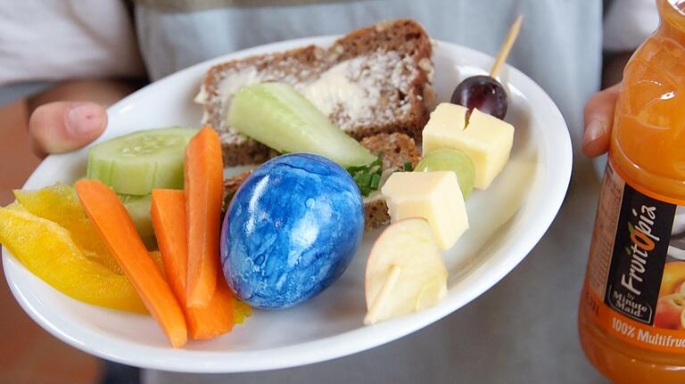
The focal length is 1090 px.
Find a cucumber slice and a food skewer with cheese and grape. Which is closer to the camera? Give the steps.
Cucumber slice: pixel (292, 124), depth ≈ 45.6 cm
Food skewer with cheese and grape: pixel (439, 195), depth ≈ 38.6 cm
Compare the depths: 38.6 < 45.6
Closer: food skewer with cheese and grape
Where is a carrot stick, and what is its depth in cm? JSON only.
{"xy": [202, 214], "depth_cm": 40.0}
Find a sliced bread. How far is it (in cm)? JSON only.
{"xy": [335, 85], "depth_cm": 48.4}
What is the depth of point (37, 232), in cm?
40.1
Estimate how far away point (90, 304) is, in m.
0.40
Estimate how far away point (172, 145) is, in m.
0.46
